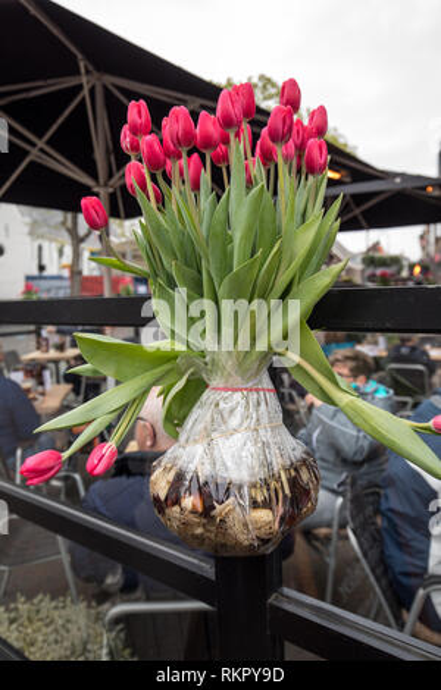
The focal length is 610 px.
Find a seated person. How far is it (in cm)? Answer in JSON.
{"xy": [131, 504], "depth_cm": 246.1}
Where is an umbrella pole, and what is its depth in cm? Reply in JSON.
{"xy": [103, 171], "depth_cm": 425.0}
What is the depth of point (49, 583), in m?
3.122
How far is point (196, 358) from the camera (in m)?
1.276
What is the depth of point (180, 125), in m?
1.205
